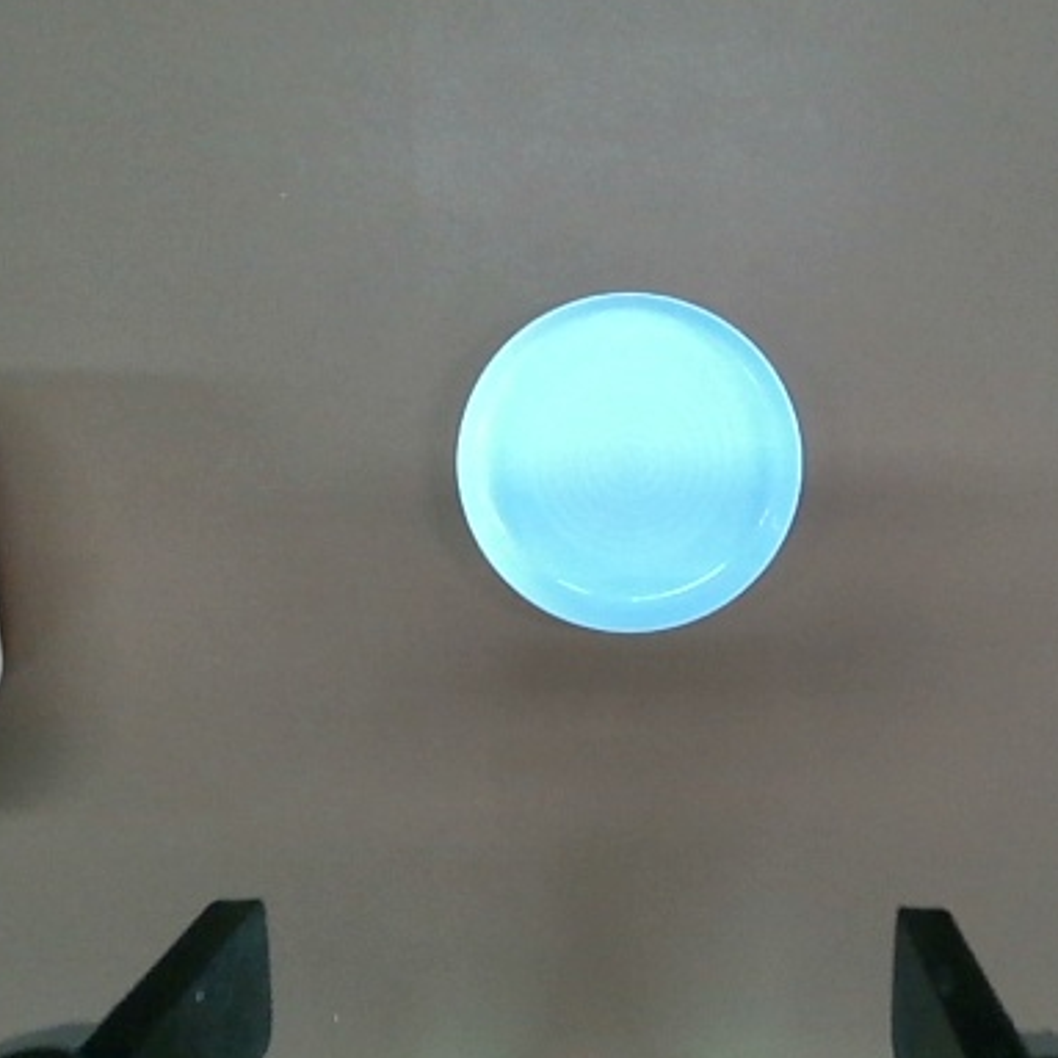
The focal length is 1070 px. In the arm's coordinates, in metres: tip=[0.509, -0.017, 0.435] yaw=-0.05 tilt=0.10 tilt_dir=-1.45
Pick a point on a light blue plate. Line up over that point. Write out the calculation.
Light blue plate: at (628, 435)
Going straight down, the gripper lands at: (620, 480)
Gap right in the picture ≈ 0.005 m
Gap up in the picture ≈ 0.025 m
Picture right, in the arm's axes = (cos(yaw), sin(yaw)) = (cos(-0.05), sin(-0.05)) = (0.999, -0.050)
Picture up, in the arm's axes = (-sin(yaw), cos(yaw)) = (0.050, 0.999)
Move = gap right × picture right + gap up × picture up = 0.005 × (0.999, -0.050) + 0.025 × (0.050, 0.999) = (0.006, 0.025) m
Goal = tip + move = (0.509, -0.017) + (0.006, 0.025) = (0.515, 0.008) m
Distance to move = √(0.006² + 0.025²) = 0.026 m
Lined up to begin with (within 0.02 m)? 0.026 ≥ 0.02, so no
